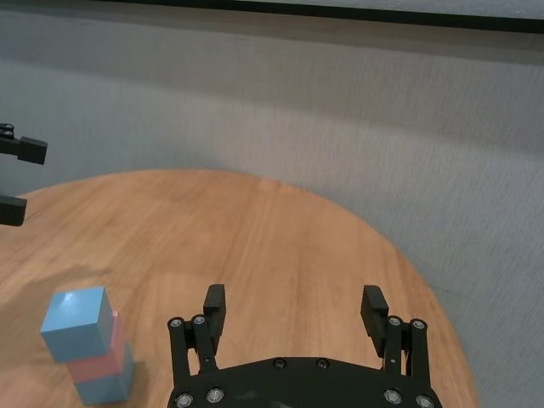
Let me know the depth of the tabletop at <366, 230>. I need it in cm. Round it. Answer in JSON. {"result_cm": 44}
Let me know the depth of the spot at <484, 114>. I need it in cm. Round it. Answer in JSON. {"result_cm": 38}
Let me know the depth of the spot at <440, 190>. I need it in cm. Round it. Answer in JSON. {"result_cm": 44}
Let me know the depth of the spot at <501, 42>. I need it in cm. Round it. Answer in JSON. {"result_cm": 35}
Let me know the depth of the spot at <250, 150>. I need it in cm. Round it. Answer in JSON. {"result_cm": 54}
